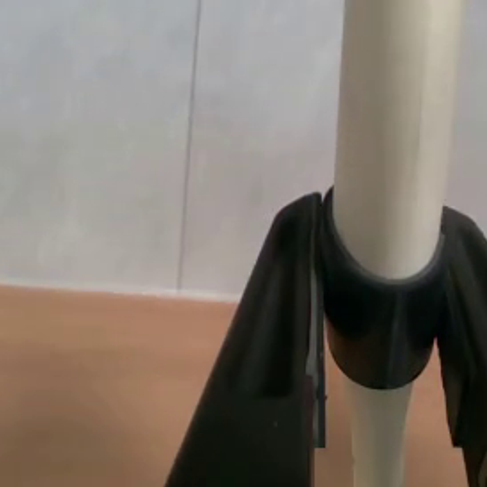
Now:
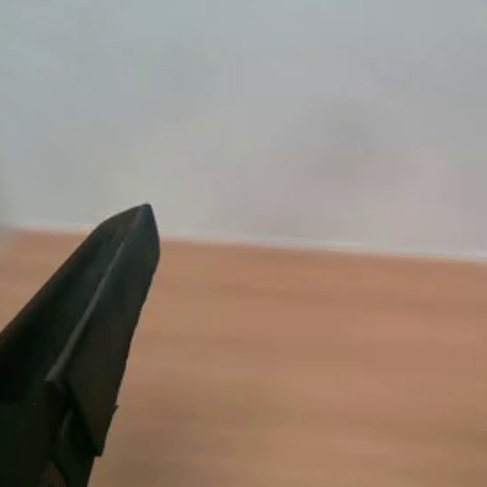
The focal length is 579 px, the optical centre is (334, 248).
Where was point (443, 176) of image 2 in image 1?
[98, 175]
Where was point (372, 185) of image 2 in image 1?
[3, 180]
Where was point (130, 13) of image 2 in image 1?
out of view
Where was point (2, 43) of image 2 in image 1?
out of view
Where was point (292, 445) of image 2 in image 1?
out of view
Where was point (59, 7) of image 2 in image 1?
out of view
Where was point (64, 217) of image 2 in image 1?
out of view
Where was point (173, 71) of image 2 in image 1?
out of view
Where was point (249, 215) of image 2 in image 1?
out of view
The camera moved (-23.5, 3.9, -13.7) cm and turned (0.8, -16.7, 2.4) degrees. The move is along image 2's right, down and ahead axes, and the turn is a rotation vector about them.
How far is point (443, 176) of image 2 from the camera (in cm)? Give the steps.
Same point in image 1: (98, 175)
Lens distortion: small
Corrected for the turn = (98, 175) rotated by (-0.8, 16.7, -2.4) degrees = (276, 194)
Shift in x = 276 − 443 = -167 px
Pixels from centre = 276 − 334 = -58 px
Depth = (focal length × move right − pixels from centre × move ahead) / shift = (579 × (-23.5) − (-58) × (-13.7)) / (-167) = (-13606.5 − 794.6) / (-167) = -14401.1 / (-167) = 86.2 cm
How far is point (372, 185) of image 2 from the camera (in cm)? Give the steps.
Same point in image 1: (3, 180)
Lens distortion: too large to triangulate
Estimated depth ≈ 87.8 cm
